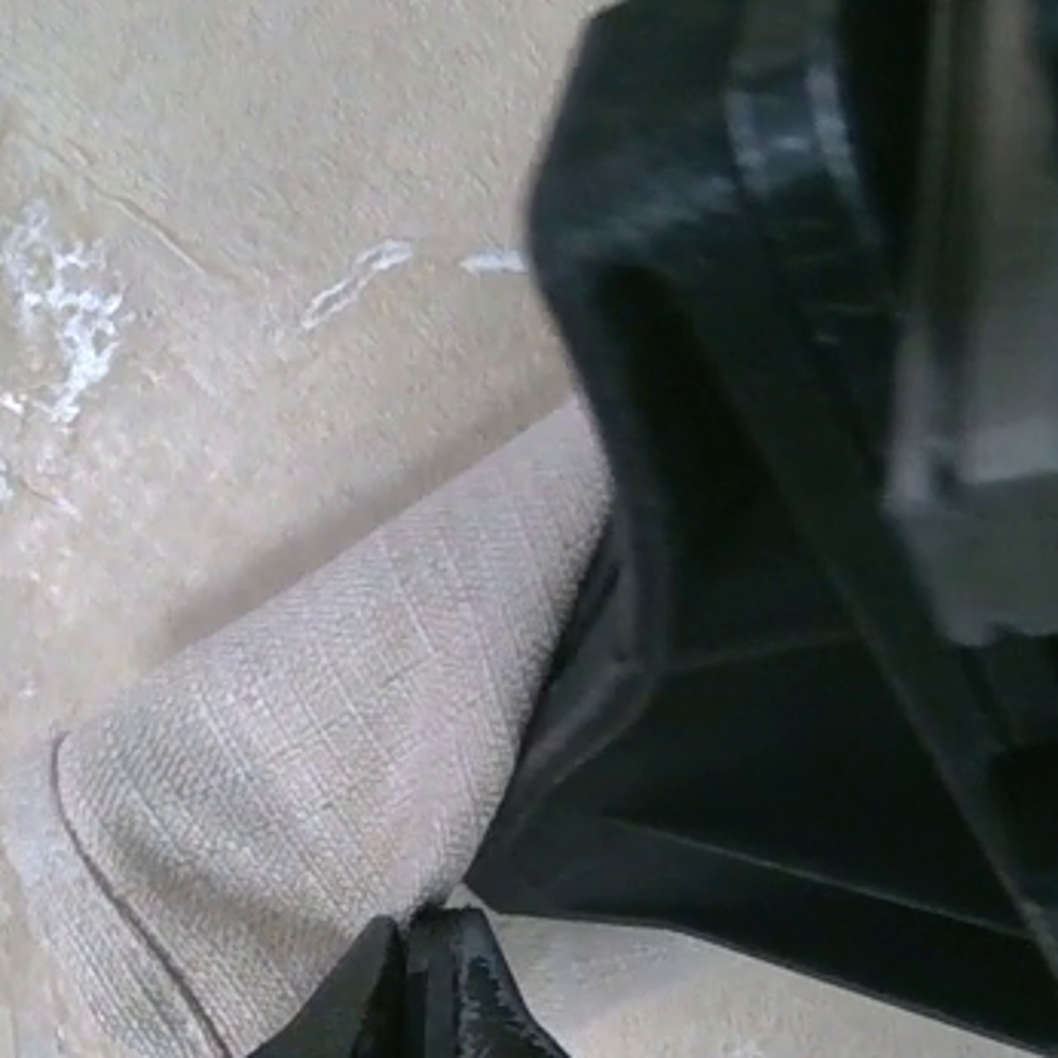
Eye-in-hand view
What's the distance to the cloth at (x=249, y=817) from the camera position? about 14.9 centimeters
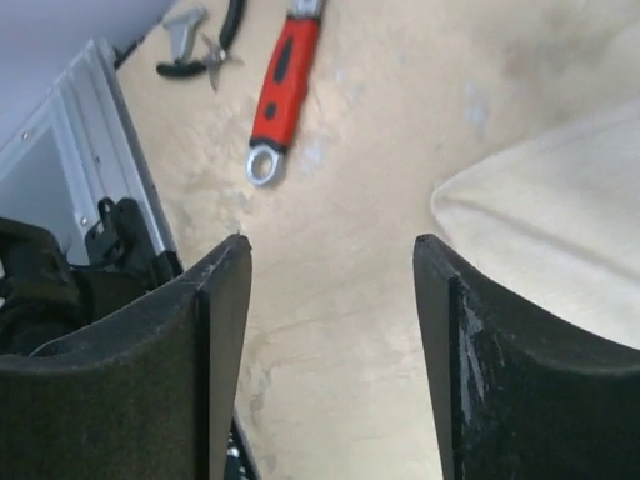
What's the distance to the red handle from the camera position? about 40.5 centimeters
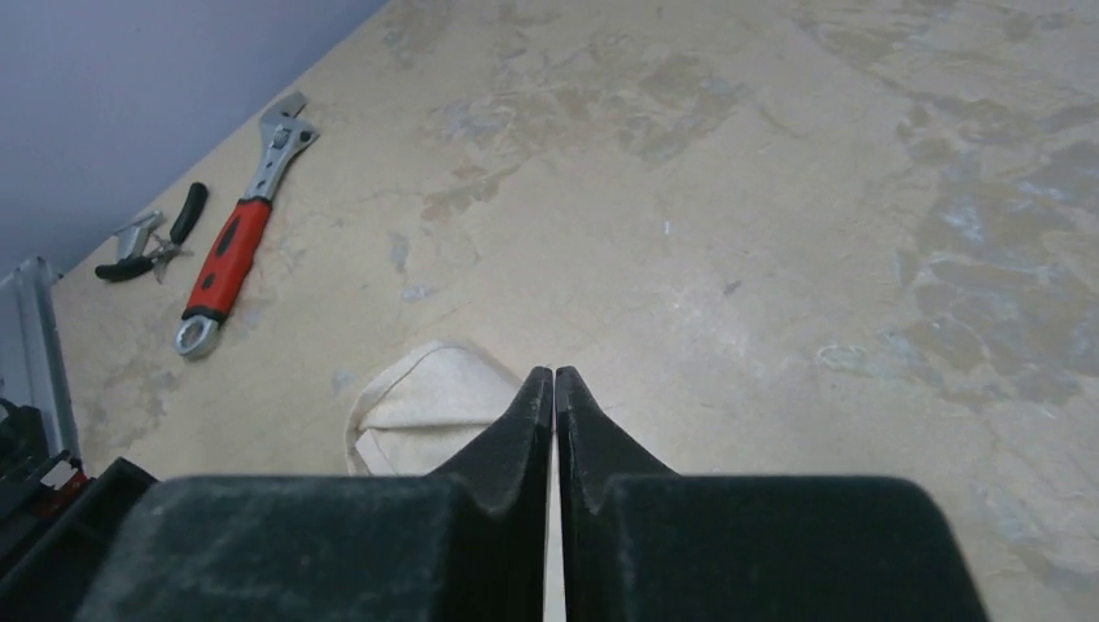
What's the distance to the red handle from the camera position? about 40.9 centimeters
